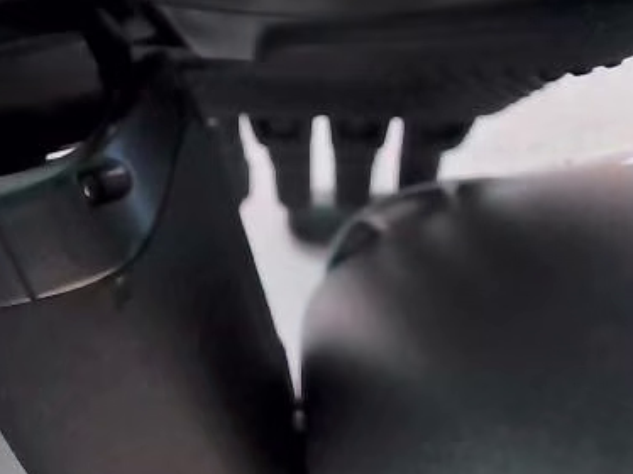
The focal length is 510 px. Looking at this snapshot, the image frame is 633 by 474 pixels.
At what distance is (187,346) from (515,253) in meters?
0.049

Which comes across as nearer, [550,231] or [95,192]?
[95,192]

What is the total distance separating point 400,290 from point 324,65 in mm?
37

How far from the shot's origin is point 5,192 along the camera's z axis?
0.165 ft

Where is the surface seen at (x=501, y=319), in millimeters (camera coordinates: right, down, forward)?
(25, 11, 70)

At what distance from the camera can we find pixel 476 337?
0.070 meters

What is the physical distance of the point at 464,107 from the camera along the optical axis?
7.4 centimetres

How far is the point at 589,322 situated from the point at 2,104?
2.88 inches

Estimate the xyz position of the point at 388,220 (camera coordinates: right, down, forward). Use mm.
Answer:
(13, -3, 94)

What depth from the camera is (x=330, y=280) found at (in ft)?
0.302

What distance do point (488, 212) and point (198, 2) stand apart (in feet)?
0.182

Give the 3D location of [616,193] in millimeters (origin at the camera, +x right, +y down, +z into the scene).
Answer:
(44, -6, 77)

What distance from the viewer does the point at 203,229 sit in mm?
61

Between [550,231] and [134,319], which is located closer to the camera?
[134,319]

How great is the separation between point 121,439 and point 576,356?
58 millimetres

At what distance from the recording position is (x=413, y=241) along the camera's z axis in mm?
88

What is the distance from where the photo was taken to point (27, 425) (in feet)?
0.200

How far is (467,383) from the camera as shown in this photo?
66mm

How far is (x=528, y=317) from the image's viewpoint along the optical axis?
69mm
